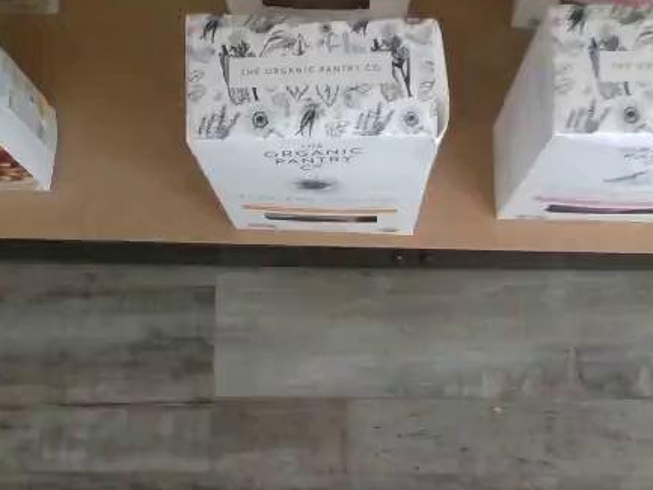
> Any idea how far the spot at (172, 397) is from the spot at (531, 124) in metres?
I get 0.330 m.
> Any idea how far the spot at (622, 67) is from the spot at (469, 413) in metres?
I get 0.298 m.
> Any idea how far the spot at (83, 180) is from the spot at (270, 82) in metres?
I get 0.232 m.
> Need depth of the spot at (531, 124) from the camera. (in metres)
Roughly 0.482 m.
> Tell me the distance from the viewpoint to the spot at (622, 67). (in metres)
The spot at (622, 67) sits about 0.432 m away.
> For this image, determine the depth of the spot at (270, 82). (in metres)
The depth is 0.432 m.
> Depth estimate for the spot at (355, 477), please. (in metres)
That's 0.638 m.
> How far is the spot at (469, 413) from me, looking through this camera in metres?
Depth: 0.646 m.
